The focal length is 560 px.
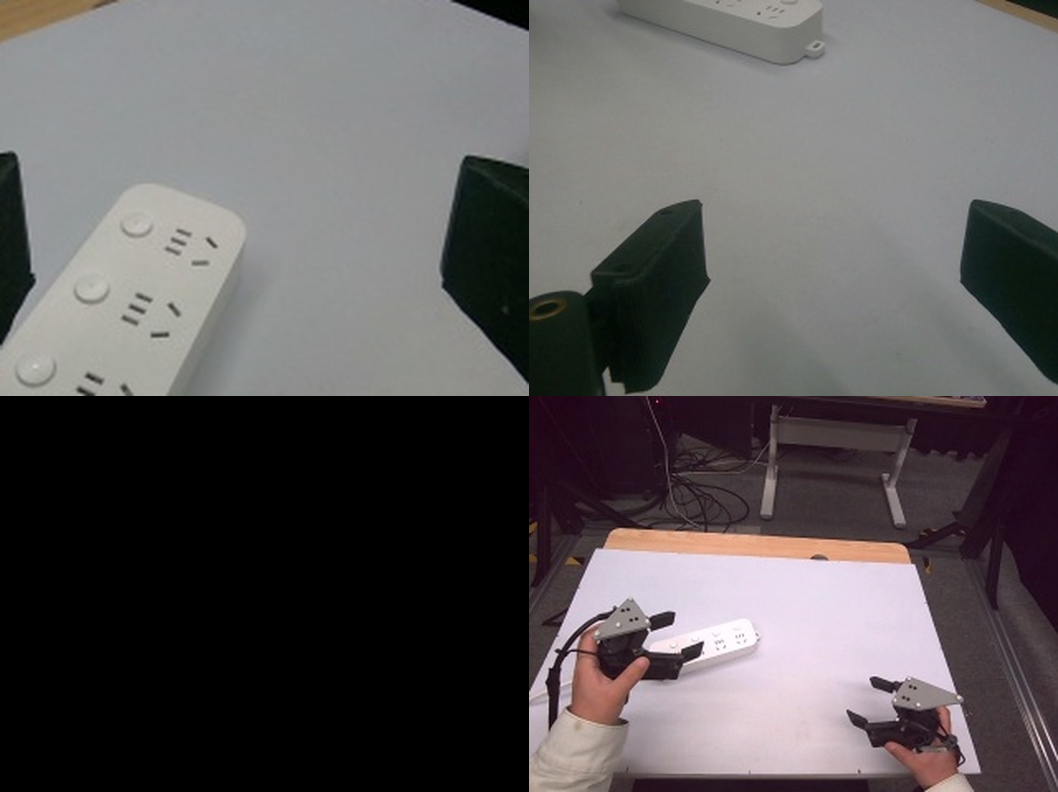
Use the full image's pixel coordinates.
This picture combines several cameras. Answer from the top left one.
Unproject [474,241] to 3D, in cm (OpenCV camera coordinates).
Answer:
(3.6, 0.8, 10.0)

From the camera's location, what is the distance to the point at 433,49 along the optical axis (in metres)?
0.510

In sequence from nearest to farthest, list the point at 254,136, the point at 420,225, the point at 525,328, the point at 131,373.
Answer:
the point at 525,328 < the point at 131,373 < the point at 420,225 < the point at 254,136

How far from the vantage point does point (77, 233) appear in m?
0.294

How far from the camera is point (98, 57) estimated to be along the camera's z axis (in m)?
0.421

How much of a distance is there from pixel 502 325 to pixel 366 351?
18.8cm

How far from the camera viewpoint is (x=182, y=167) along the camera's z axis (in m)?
0.347

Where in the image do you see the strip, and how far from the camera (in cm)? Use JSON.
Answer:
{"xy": [90, 371], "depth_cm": 20.7}

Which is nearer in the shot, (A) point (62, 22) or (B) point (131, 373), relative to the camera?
(B) point (131, 373)

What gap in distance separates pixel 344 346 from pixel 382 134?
0.598ft

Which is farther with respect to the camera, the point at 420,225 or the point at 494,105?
the point at 494,105

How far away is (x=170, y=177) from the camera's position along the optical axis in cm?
33.9

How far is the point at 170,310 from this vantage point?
9.22 inches

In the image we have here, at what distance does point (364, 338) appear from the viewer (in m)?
0.279

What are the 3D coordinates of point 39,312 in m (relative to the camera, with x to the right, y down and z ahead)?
(-0.094, 0.048, 0.221)

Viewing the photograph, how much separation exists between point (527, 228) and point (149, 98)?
338mm

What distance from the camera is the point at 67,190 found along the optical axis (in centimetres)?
31.5

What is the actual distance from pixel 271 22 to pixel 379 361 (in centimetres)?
33.8
